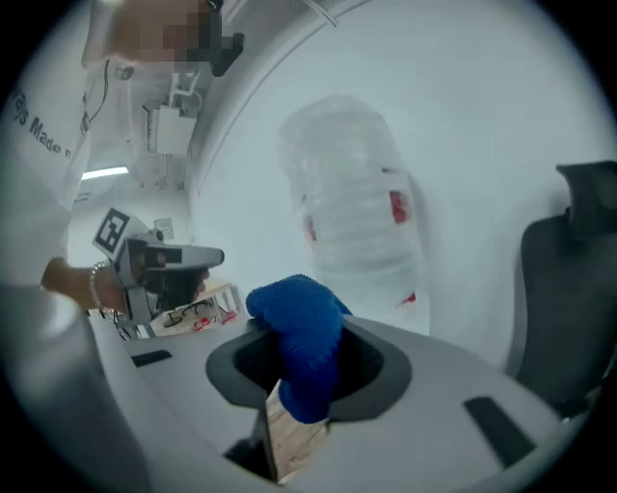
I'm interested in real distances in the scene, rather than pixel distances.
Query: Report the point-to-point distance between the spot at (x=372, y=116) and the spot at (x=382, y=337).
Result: 34.5 centimeters
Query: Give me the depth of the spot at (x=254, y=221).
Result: 93.2 centimeters
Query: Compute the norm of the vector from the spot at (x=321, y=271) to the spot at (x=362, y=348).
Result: 25.2 centimeters
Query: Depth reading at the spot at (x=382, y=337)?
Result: 6.5 centimeters
